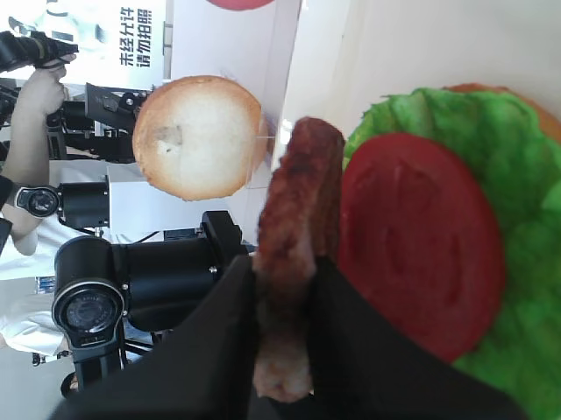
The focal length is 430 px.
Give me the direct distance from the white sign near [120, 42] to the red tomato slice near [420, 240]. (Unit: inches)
around 117.3 in
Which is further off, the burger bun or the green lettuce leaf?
the burger bun
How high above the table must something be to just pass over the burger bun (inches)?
around 3.6 in
